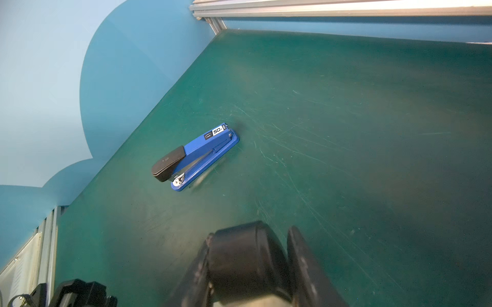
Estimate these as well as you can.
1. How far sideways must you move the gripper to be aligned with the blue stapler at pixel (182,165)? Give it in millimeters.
107 left
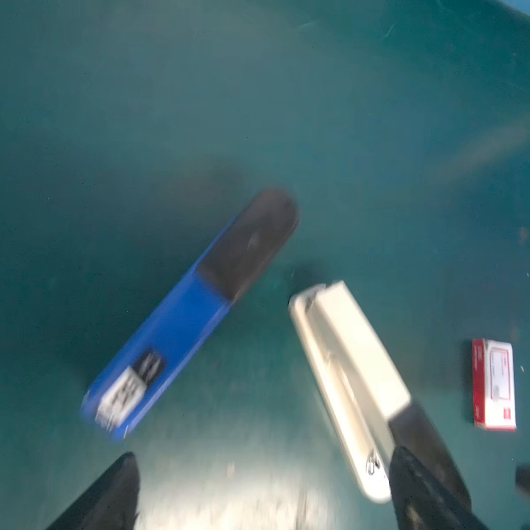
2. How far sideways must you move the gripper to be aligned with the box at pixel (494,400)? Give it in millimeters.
202 right
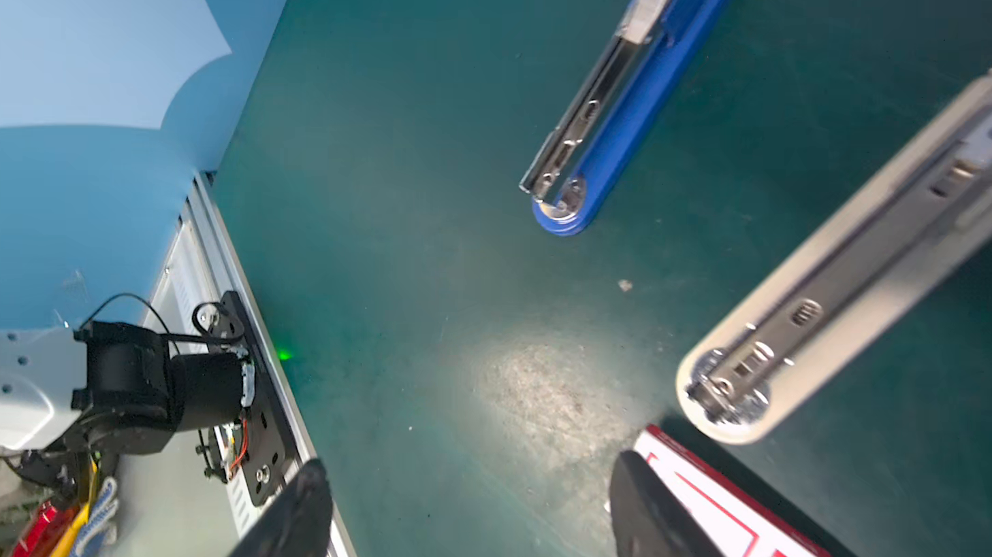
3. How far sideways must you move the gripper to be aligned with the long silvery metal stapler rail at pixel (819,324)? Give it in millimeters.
123 right
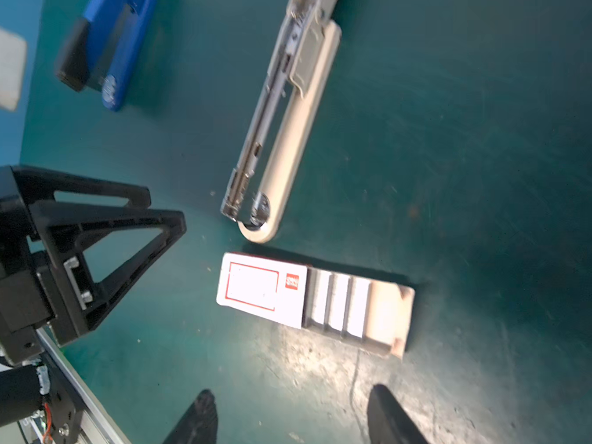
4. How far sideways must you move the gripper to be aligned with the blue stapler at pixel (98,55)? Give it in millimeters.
197 left
